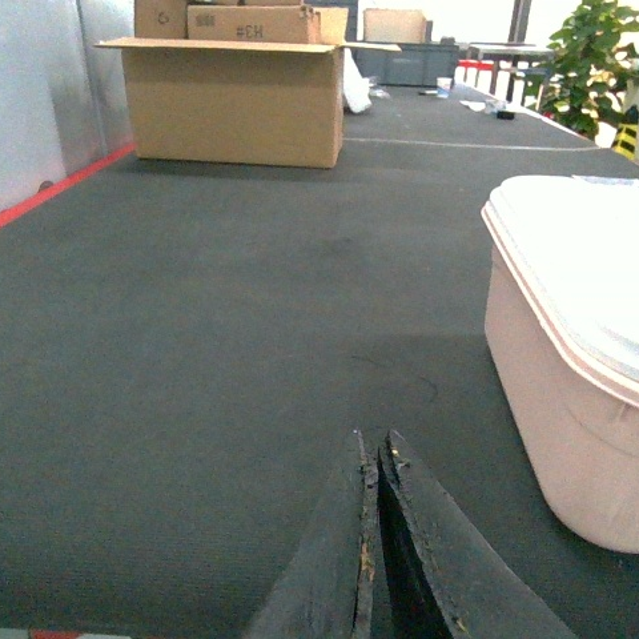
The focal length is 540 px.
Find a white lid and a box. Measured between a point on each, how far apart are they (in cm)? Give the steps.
White lid: pixel (630, 282), depth ≈ 31.4 cm
Box: pixel (296, 25), depth ≈ 108.7 cm
Offset in the image plane ≈ 64.4 cm
Depth offset = 108.7 − 31.4 = 77.3 cm
Distance = √(offset in the image plane² + depth offset²) = √(64.4² + 77.3²) = 100.6 cm
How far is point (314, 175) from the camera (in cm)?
116.2
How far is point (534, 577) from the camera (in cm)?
32.8
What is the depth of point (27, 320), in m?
0.587
